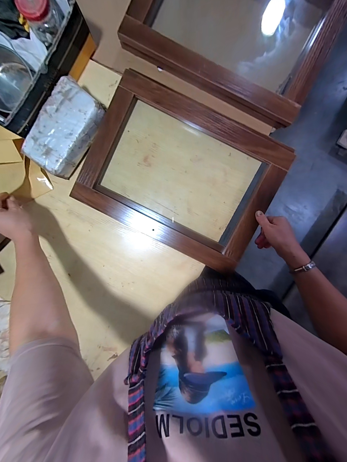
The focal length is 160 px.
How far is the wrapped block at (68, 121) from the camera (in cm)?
40.1
